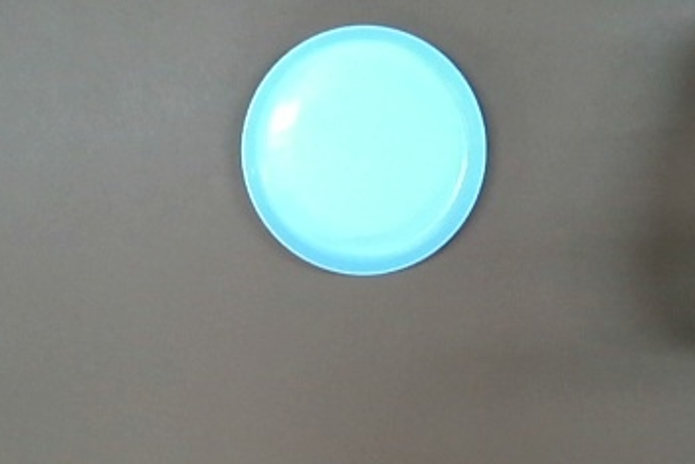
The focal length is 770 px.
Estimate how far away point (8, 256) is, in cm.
62.4
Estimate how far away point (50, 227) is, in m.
0.618
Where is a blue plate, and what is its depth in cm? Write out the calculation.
Location: (365, 131)
Edges: (364, 26), (364, 274)
Size in pixels = 274 - 26 = 248 px
Real size: about 18.5 cm
Distance from the camera = focal length * real size / size in pixels = 770 * 18.5 / 248 = 57.4 cm
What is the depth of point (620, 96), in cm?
58.4
